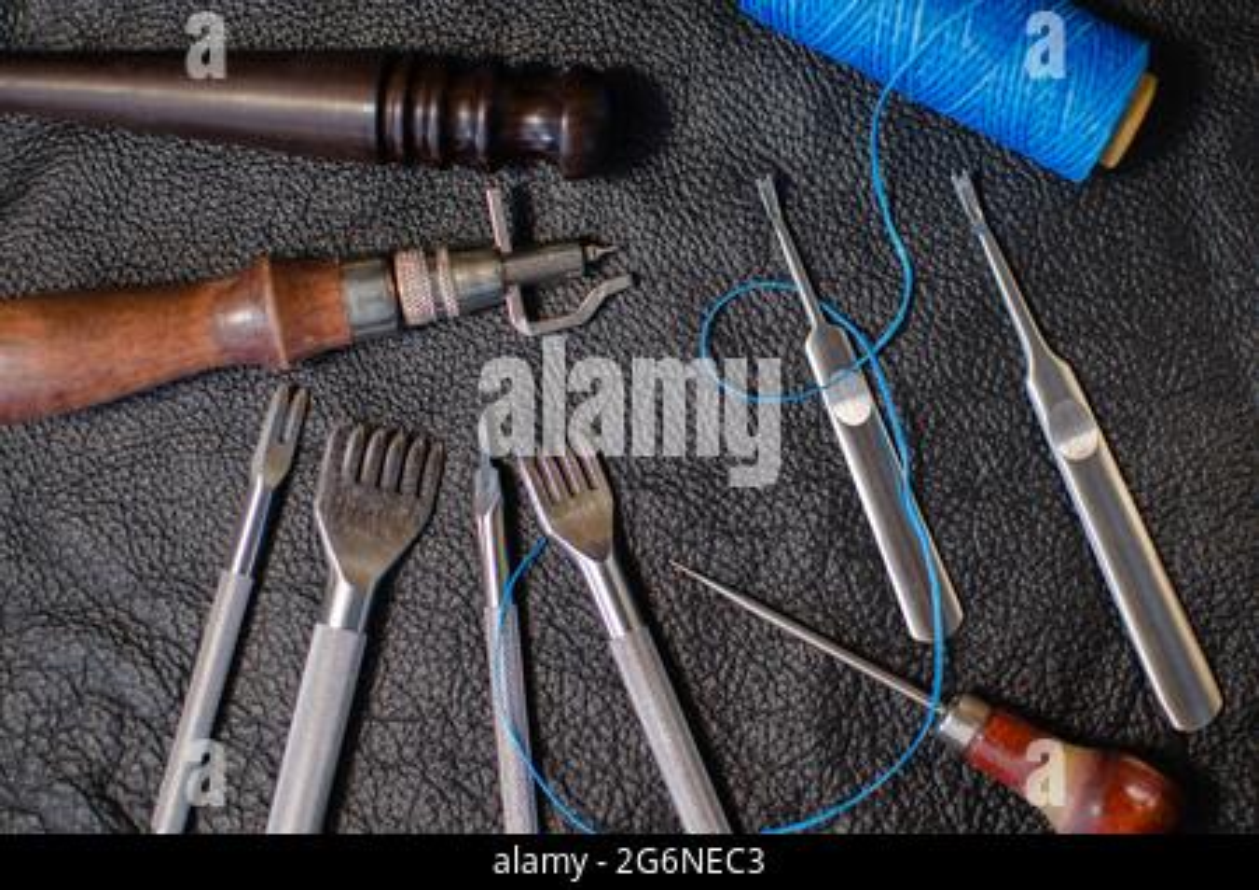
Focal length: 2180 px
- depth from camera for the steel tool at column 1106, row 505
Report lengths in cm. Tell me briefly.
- Somewhere near 45.7 centimeters.
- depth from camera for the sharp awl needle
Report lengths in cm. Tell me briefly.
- Somewhere near 43.9 centimeters.
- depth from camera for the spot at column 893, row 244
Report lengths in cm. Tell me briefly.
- Somewhere near 47.2 centimeters.
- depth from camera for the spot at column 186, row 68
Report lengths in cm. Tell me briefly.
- Somewhere near 45.5 centimeters.
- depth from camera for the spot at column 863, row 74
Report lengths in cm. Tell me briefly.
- Somewhere near 47.3 centimeters.
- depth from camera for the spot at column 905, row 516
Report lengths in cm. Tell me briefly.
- Somewhere near 45.9 centimeters.
